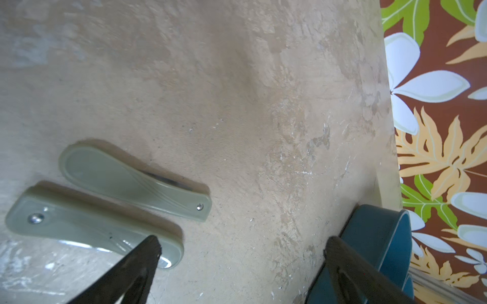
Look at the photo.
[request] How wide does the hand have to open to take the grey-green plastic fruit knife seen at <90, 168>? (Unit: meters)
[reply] It measures about 0.021 meters.
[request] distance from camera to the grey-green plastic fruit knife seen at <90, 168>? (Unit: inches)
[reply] About 3.9 inches from the camera.
